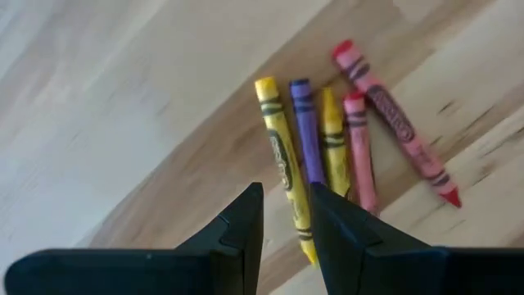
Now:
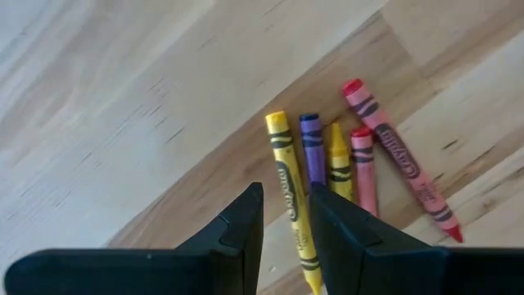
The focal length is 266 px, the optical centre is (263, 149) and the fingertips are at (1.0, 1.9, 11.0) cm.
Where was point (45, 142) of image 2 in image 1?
[35, 120]
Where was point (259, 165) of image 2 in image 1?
[250, 134]
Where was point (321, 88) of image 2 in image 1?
[310, 52]
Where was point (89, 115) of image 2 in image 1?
[77, 90]
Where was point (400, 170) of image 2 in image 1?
[395, 134]
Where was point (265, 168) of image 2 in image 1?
[257, 137]
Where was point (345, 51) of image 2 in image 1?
[333, 12]
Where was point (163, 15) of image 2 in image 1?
out of view
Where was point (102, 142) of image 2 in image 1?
[91, 118]
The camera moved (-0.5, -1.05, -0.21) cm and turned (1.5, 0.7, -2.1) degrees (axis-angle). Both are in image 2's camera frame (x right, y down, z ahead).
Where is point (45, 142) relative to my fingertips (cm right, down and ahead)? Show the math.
Match in image 1: (35, 120)
Lens distortion: small
With the camera's turn undone = (35, 120) rotated by (-1.5, -0.7, 2.1) degrees = (31, 118)
Disparity in y = 118 − 142 = -24 px
Pixels from centre = 118 − 149 = -31 px
Depth = (focal length × move down − pixels from centre × move ahead) ÷ disparity = (266 × (-1.05) − (-31) × (-0.21)) ÷ (-24) = (-279.3 − 6.51) ÷ (-24) = -285.81 ÷ (-24) = 11.9 cm
Right of the camera = (x − centre x) × depth ÷ focal length = (45 − 263) × 11.9 ÷ 266 = -9.8 cm
Down from the camera = (y − centre y) × depth ÷ focal length = (142 − 149) × 11.9 ÷ 266 = -0.3 cm
Offset = (right, down, depth) − fingertips = (-9.8, -0.3, 11.9) − (1.0, 1.9, 11.0) = (-10.8, -2.2, 0.9) cm
Would closing now pinch that exact spot? no
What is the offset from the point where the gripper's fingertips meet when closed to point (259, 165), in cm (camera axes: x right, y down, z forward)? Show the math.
Match in image 1: (250, 134)
Lens distortion: small
With the camera's turn undone = (250, 134) rotated by (-1.5, -0.7, 2.1) degrees = (247, 140)
Disparity in y = 140 − 165 = -25 px
Pixels from centre = 140 − 149 = -9 px
Depth = (focal length × move down − pixels from centre × move ahead) ÷ disparity = (266 × (-1.05) − (-9) × (-0.21)) ÷ (-25) = (-279.3 − 1.89) ÷ (-25) = -281.19 ÷ (-25) = 11.2 cm
Right of the camera = (x − centre x) × depth ÷ focal length = (259 − 263) × 11.2 ÷ 266 = -0.2 cm
Down from the camera = (y − centre y) × depth ÷ focal length = (165 − 149) × 11.2 ÷ 266 = 0.7 cm
Offset = (right, down, depth) − fingertips = (-0.2, 0.7, 11.2) − (1.0, 1.9, 11.0) = (-1.2, -1.2, 0.2) cm
Would closing now pinch that exact spot? maybe
